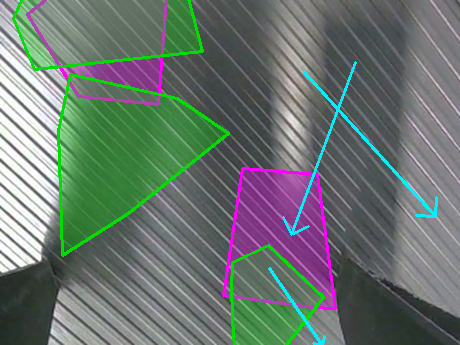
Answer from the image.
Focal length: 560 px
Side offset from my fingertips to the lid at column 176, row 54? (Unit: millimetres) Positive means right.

-3

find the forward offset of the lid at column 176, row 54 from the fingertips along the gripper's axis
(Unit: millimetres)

31

